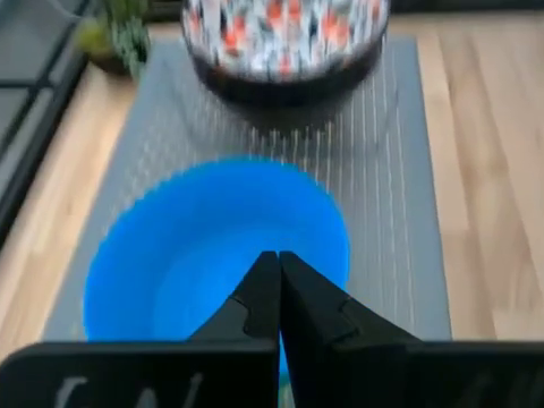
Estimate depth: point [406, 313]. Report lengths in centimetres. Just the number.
20.3
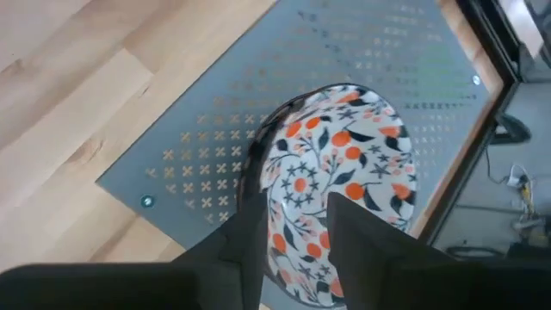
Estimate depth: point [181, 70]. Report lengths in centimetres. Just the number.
33.0
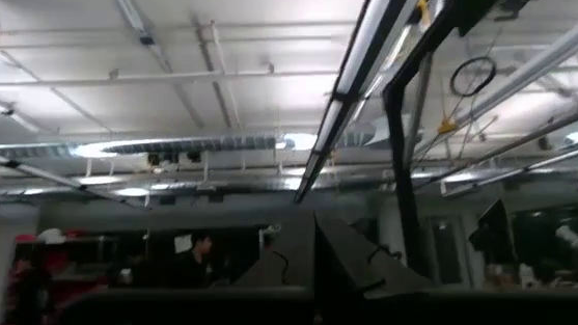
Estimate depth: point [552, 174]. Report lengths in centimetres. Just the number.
472.2
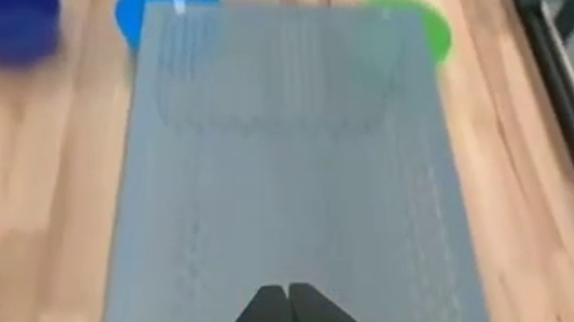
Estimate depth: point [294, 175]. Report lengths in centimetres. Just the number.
40.0
